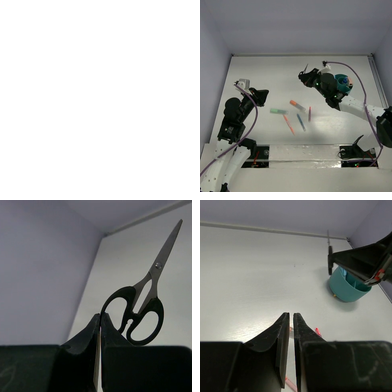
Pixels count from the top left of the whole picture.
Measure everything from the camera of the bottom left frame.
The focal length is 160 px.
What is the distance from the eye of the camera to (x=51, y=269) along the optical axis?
672 mm

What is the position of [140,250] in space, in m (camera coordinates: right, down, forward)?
(0.149, -0.152, 0.522)

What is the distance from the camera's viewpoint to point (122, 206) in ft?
1.944

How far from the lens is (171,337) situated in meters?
0.332

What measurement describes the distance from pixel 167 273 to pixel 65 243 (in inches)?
18.19

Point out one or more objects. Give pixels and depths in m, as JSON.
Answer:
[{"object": "black-handled scissors", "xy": [148, 300], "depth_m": 0.140}]

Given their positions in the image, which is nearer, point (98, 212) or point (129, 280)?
point (129, 280)

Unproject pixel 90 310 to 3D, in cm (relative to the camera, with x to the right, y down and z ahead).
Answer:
(-2.0, 6.0, 63.3)

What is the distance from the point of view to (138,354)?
0.104 ft

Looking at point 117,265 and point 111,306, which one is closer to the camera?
point 111,306

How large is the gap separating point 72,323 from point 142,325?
40.8cm

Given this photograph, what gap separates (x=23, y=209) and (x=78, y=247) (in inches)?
9.62

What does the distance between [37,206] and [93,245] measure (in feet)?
0.903

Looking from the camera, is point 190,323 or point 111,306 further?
point 111,306

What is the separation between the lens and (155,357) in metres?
0.031

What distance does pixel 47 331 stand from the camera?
685 millimetres

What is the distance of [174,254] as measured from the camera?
0.404 m

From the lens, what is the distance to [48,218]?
0.648 m
